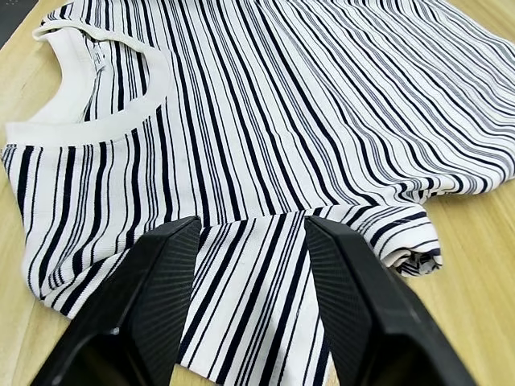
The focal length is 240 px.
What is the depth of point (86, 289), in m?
0.10
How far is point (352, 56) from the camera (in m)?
0.22
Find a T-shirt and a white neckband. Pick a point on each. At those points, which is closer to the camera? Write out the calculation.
T-shirt: at (249, 116), depth ≈ 17.2 cm
White neckband: at (49, 129), depth ≈ 13.7 cm
Depths: 13.7 < 17.2
Answer: white neckband
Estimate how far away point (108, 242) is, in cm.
11.4
